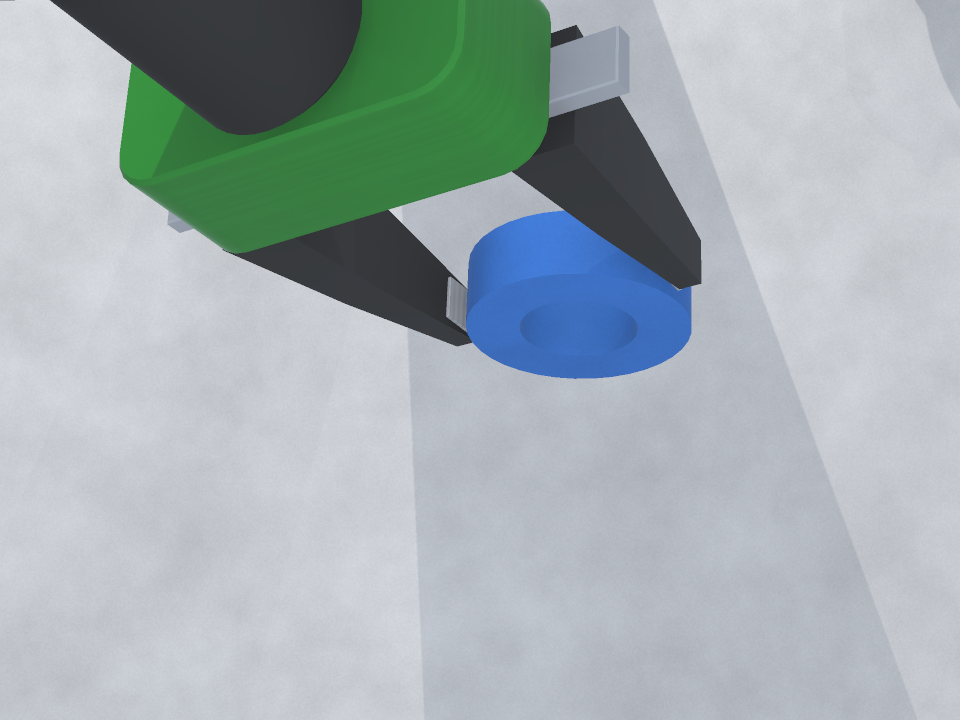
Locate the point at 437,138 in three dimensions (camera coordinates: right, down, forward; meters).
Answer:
(-0.009, -0.049, 0.470)

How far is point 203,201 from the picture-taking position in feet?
1.632

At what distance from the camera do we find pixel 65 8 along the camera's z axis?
0.438m

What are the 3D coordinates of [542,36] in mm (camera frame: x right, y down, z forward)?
(14, -74, 488)

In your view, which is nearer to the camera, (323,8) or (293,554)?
(323,8)

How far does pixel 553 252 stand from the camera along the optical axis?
21.89 inches

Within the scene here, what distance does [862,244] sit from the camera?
3.044 feet

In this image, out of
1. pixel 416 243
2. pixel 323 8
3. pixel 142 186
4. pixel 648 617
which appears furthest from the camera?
pixel 648 617

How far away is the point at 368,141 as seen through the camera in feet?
1.548

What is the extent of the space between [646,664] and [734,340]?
144mm

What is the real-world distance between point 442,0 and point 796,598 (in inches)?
19.78

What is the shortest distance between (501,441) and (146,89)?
434 mm

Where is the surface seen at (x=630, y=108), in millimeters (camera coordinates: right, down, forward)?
(66, -110, 936)

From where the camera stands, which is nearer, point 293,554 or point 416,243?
point 416,243

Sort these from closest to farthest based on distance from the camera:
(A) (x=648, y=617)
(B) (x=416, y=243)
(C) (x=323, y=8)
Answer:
(C) (x=323, y=8) < (B) (x=416, y=243) < (A) (x=648, y=617)

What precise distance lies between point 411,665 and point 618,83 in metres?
0.473

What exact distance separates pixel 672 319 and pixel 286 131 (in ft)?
0.469

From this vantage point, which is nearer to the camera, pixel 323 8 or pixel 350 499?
pixel 323 8

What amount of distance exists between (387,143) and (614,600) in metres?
0.469

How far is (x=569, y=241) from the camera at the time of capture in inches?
21.91

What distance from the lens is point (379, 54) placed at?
1.529ft

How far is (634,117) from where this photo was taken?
0.935m

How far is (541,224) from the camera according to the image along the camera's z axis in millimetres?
561
